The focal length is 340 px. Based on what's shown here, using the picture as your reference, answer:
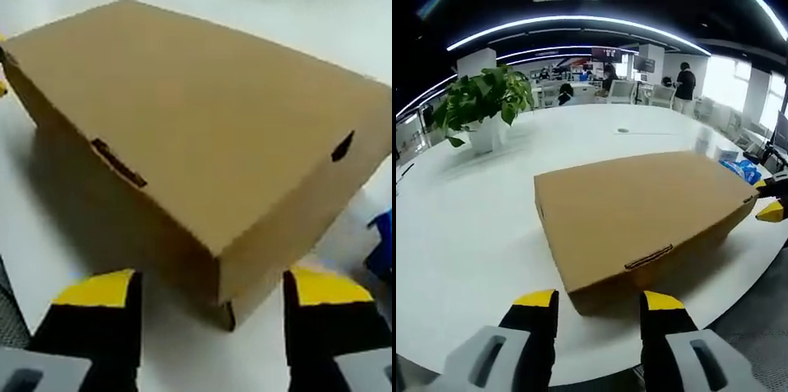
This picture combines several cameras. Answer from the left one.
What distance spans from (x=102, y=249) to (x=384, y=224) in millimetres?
186

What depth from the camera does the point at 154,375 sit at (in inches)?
7.10

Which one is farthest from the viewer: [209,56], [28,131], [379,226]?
[28,131]

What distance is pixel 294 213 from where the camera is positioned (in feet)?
0.436

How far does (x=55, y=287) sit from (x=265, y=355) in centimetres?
14.5

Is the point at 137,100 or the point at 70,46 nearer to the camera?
the point at 137,100

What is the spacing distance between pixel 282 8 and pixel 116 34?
361 millimetres

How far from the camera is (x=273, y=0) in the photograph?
1.666 feet

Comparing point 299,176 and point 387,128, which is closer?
point 299,176

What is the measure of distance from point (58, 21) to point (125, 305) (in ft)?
0.963

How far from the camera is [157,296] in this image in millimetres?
214

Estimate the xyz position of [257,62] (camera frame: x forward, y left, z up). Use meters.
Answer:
(0.189, -0.037, 0.079)

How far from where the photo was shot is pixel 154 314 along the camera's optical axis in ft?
0.675

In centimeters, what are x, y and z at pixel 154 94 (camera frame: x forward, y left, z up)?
(17.5, 2.3, 5.4)

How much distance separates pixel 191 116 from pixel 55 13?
64.8 centimetres

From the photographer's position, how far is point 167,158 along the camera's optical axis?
139 millimetres

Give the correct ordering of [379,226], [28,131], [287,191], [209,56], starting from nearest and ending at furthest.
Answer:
[287,191], [379,226], [209,56], [28,131]

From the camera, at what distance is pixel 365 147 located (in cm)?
15.8

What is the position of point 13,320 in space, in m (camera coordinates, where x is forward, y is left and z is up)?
(0.224, 0.138, -0.103)

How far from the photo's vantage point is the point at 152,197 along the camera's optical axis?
126 mm

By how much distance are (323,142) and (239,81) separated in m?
0.063

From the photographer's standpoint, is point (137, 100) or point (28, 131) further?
point (28, 131)

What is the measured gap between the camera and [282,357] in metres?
0.178
